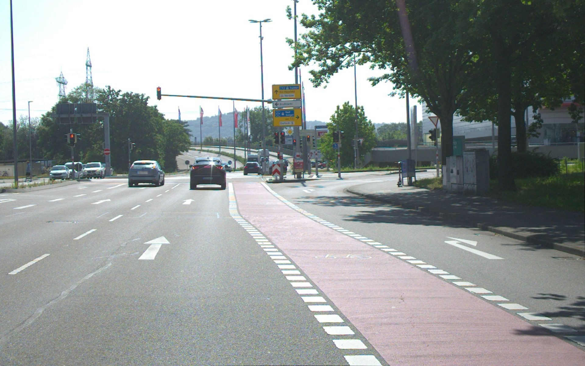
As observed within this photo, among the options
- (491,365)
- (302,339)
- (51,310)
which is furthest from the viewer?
(51,310)

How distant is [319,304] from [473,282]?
10.1ft

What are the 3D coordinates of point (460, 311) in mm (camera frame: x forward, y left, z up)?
(10663, -1735, -1342)

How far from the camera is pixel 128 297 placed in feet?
38.1

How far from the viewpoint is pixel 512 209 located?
2848 centimetres

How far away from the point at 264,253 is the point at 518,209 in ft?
43.6

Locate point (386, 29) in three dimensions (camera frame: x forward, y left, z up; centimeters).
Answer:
(3316, -304, 472)

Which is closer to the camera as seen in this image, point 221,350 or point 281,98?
point 221,350

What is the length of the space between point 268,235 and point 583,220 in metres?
7.52

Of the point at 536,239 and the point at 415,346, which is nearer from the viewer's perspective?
the point at 415,346

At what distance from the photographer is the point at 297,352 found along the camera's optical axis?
27.7 ft

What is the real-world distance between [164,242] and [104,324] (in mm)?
9291

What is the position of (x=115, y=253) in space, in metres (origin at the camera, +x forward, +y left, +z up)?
(16.93, 2.84, -1.19)

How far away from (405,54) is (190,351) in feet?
106

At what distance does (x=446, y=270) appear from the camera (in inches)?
576

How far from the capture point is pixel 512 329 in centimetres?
968

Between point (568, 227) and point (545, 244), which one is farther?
point (568, 227)

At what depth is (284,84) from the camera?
6990 centimetres

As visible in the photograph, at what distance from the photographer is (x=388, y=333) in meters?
9.33

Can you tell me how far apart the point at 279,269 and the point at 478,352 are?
252 inches

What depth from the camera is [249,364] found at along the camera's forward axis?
311 inches

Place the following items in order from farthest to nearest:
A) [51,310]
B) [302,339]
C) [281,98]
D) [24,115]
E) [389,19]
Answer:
[281,98]
[24,115]
[389,19]
[51,310]
[302,339]

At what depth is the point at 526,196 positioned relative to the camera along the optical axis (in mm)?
33182
